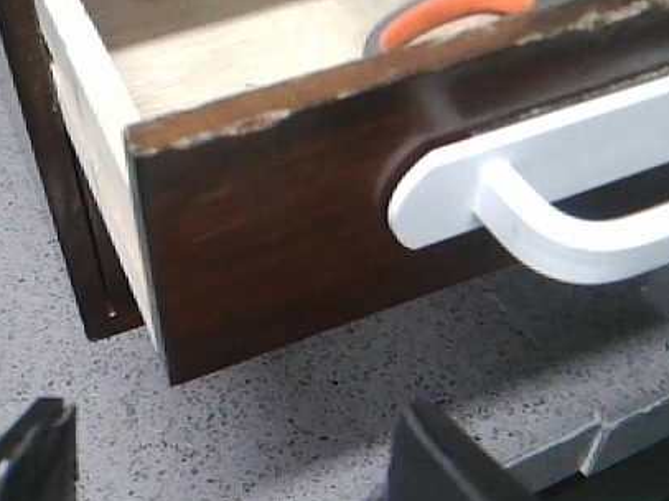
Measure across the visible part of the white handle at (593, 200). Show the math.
Real size: about 4.0 cm
Opposite edges: (565, 109), (618, 279)
Size in pixels = sqrt((618 - 565)^2 + (279 - 109)^2) = 178 px
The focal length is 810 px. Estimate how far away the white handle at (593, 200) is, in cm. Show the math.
Depth = focal length * real size / size in pixels = 810 * 4.0 / 178 = 18.2 cm
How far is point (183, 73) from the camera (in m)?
0.293
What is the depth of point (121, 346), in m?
0.352
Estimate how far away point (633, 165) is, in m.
0.205
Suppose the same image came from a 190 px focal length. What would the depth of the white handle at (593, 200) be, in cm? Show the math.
Depth = focal length * real size / size in pixels = 190 * 4.0 / 178 = 4.3 cm
